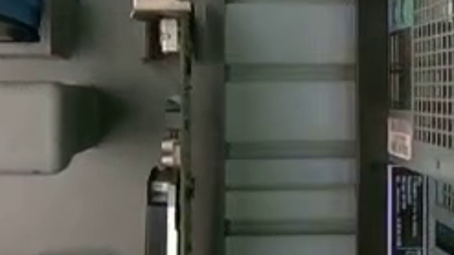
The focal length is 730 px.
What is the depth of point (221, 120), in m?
0.370
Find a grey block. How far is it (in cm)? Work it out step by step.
Pixel: (30, 127)
Edges: (36, 83), (36, 173)
Apparent span = 173 - 83 = 90 px
Real span: about 2.8 cm
Distance from the camera = focal length * real span / apparent span = 730 * 2.8 / 90 = 22.7 cm
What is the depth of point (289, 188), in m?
0.376
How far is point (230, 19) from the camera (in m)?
0.373
